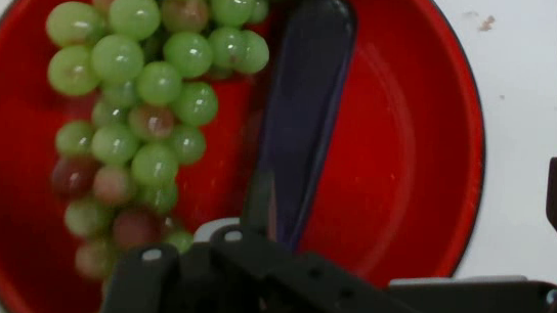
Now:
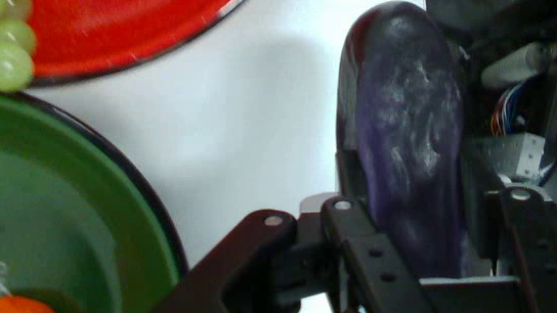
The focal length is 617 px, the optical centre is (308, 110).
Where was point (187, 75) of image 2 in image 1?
out of view
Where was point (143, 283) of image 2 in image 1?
out of view
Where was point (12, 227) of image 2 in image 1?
out of view
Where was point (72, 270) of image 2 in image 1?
out of view
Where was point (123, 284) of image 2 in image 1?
out of view
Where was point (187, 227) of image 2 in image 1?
out of view
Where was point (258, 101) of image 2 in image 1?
out of view
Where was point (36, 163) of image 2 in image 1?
out of view
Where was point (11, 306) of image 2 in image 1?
out of view
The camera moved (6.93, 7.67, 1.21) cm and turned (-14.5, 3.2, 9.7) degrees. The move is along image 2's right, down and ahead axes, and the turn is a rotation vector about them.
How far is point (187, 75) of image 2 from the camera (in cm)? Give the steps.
In image 1: out of view, so can't triangulate
Depth: about 30.1 cm
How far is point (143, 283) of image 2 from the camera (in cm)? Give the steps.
In image 1: out of view, so can't triangulate
Depth: about 26.6 cm
